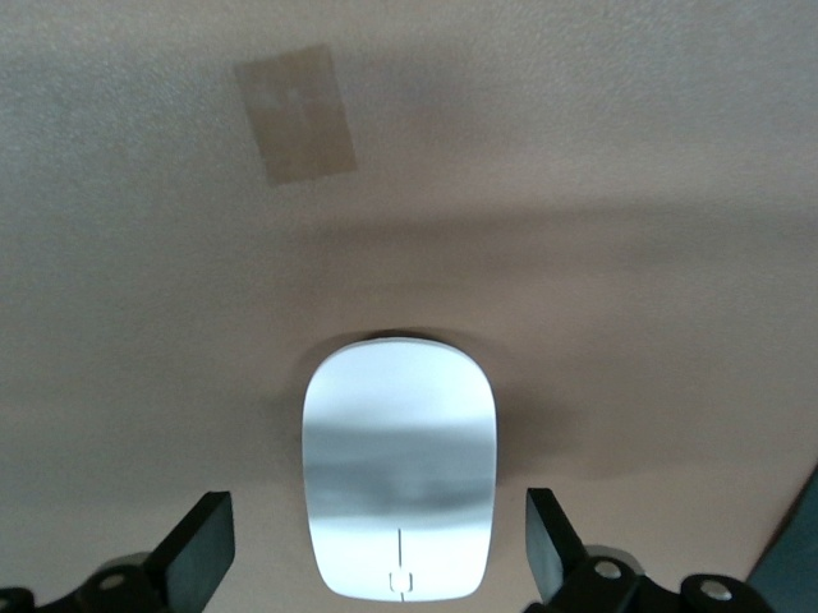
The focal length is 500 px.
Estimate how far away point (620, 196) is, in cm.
13.1
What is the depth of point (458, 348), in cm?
15.2
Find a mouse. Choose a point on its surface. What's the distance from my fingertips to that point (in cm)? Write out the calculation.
Where the fingertips would meet: pixel (381, 499), depth ≈ 16.4 cm
Mouse: pixel (399, 433), depth ≈ 14.9 cm
Forward = object depth - fingertip depth = 14.9 - 16.4 = -1.5 cm
Right of the fingertips ≈ 0.6 cm
Down from the fingertips ≈ -2.6 cm
Distance = √(forward² + right² + down²) = √((-1.5)² + 0.6² + (-2.6)²) = 3.1 cm
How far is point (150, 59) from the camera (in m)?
0.119
